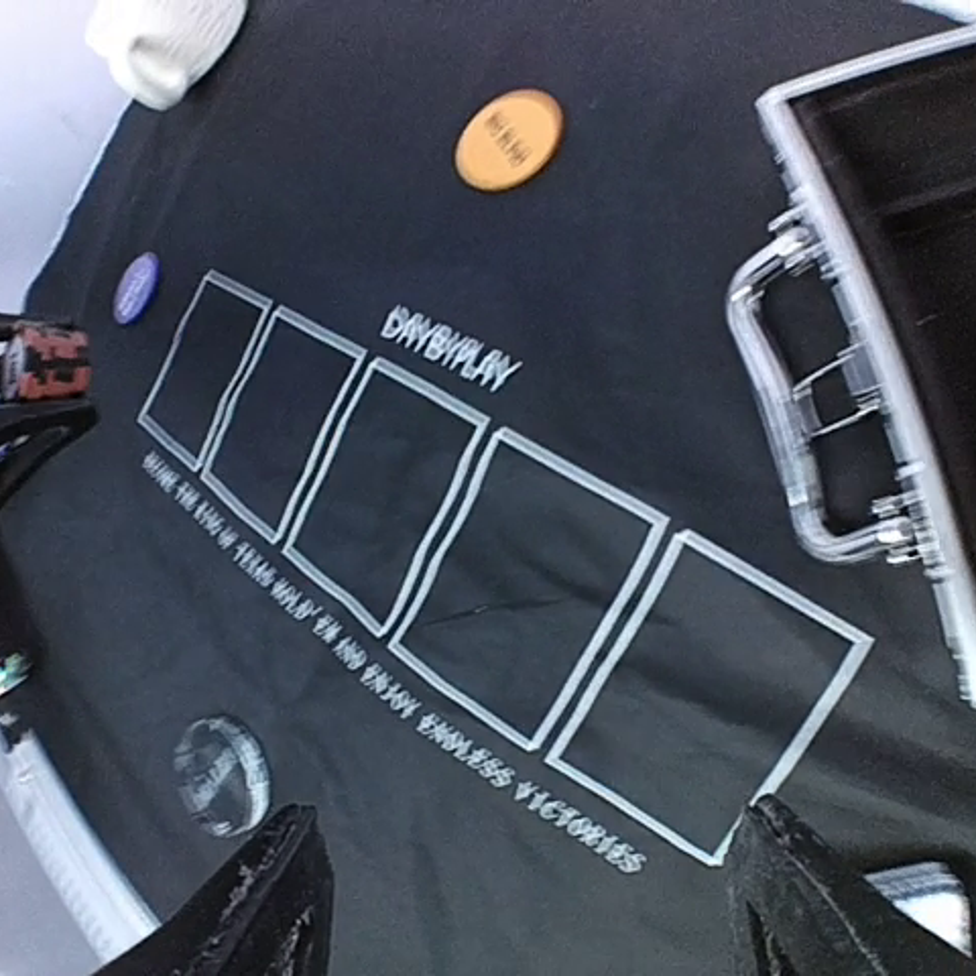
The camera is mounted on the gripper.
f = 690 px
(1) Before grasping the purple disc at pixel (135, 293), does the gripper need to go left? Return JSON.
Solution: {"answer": true}
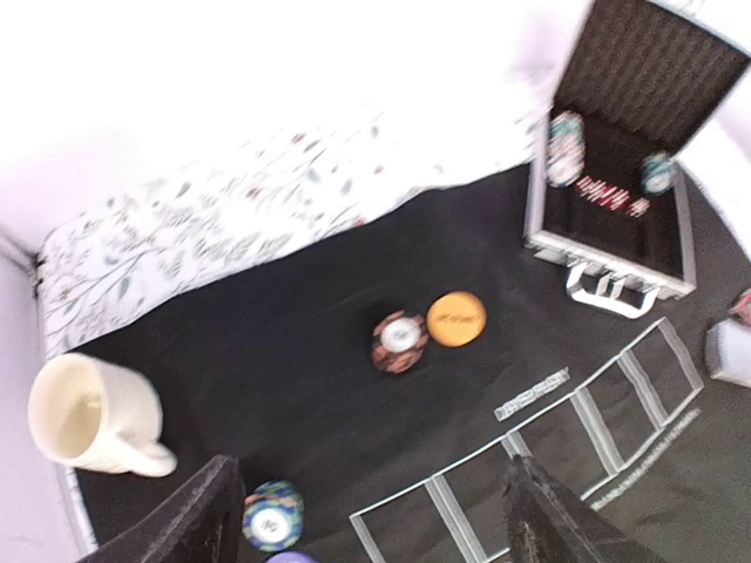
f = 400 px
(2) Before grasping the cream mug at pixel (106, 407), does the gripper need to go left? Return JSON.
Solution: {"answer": true}
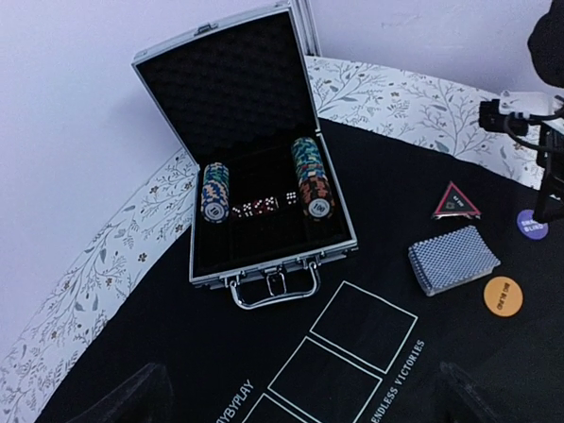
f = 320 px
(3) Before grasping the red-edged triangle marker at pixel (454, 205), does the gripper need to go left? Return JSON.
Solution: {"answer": false}
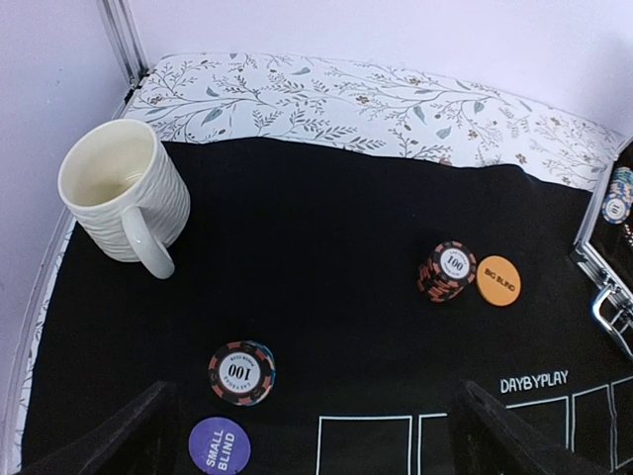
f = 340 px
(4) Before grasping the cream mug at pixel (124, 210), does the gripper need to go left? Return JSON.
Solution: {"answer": true}
